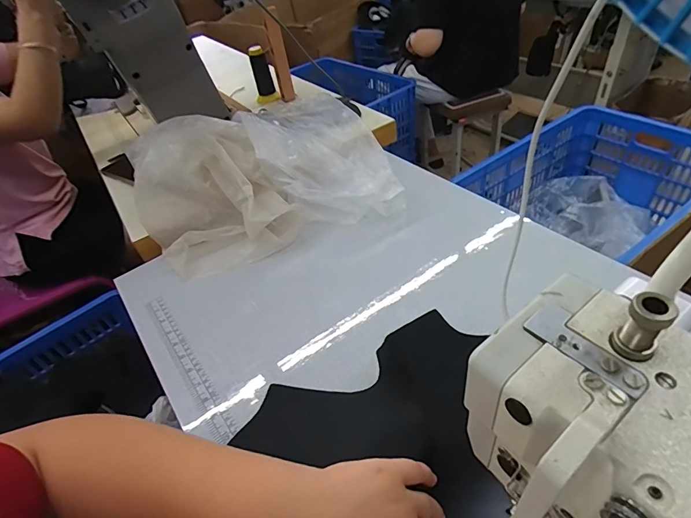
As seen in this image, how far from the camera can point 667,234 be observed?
0.767 meters

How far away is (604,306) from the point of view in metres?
0.207

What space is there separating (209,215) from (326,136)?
28.1 cm

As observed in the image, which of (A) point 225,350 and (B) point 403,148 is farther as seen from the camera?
(B) point 403,148

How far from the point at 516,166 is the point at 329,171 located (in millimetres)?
644

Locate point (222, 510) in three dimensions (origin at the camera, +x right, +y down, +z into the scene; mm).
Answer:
(-82, 168, 268)

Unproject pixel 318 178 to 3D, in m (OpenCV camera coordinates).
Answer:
(-0.045, -0.134, 0.674)

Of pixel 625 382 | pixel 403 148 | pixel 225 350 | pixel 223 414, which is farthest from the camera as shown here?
pixel 403 148

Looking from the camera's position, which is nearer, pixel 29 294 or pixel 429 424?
pixel 429 424

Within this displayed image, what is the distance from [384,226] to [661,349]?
0.475m

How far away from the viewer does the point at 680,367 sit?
178 mm

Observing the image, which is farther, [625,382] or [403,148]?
[403,148]

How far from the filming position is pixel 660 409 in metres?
0.167

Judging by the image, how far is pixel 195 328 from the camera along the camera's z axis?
0.545 metres

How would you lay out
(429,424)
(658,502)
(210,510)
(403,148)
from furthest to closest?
1. (403,148)
2. (429,424)
3. (210,510)
4. (658,502)

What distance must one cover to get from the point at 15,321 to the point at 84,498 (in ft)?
3.146

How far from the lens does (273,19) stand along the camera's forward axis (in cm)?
93.1

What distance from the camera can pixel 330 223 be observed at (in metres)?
0.645

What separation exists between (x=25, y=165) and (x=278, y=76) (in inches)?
23.68

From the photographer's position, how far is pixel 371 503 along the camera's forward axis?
271 millimetres

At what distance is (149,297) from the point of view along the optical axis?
0.585 metres

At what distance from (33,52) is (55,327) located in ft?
1.858

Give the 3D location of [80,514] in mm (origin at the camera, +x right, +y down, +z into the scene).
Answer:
(-181, 174, 275)
